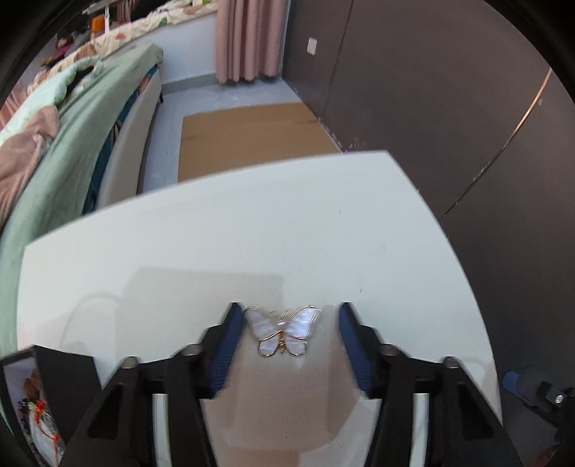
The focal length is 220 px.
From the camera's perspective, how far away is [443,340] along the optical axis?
0.410 ft

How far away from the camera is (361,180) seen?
0.183 metres

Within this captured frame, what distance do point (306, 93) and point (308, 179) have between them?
3.779 feet

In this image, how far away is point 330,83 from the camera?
769 millimetres

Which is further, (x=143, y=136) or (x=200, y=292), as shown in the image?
(x=143, y=136)

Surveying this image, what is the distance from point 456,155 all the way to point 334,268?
50.5 centimetres

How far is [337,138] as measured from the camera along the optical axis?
87.9cm

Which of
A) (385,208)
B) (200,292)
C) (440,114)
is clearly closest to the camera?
(200,292)

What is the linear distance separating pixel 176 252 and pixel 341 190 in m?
0.136

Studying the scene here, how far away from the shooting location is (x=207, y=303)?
12.6cm

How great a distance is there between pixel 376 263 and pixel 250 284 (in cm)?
8.8

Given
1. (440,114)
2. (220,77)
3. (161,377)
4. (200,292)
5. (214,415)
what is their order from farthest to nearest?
(220,77) → (440,114) → (200,292) → (214,415) → (161,377)

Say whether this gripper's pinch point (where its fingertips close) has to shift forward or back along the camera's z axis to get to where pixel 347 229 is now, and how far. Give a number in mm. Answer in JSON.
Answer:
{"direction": "forward", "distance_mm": 29}

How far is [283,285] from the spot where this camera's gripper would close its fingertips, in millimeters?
14

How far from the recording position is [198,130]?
871mm

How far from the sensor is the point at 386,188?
0.600 feet

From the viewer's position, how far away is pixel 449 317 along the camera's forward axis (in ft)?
0.436

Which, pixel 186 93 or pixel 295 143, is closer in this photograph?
pixel 295 143

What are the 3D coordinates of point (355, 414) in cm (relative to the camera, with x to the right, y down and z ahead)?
(4.0, 10.0, 10.2)

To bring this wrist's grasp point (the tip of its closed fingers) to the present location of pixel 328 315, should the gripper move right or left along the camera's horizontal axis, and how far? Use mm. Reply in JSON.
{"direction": "right", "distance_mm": 24}

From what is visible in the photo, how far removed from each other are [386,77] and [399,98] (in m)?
0.093

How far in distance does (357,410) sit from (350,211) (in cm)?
14.2

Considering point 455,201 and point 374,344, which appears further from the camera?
point 455,201

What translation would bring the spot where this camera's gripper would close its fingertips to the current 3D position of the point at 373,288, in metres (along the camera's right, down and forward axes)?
(0.057, -0.009, 0.010)

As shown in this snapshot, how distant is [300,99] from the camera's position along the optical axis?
1.090m

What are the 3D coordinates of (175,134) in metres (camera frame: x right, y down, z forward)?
(-0.539, -0.546, 0.850)

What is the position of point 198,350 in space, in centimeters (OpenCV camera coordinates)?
(-3.6, 4.0, 7.7)
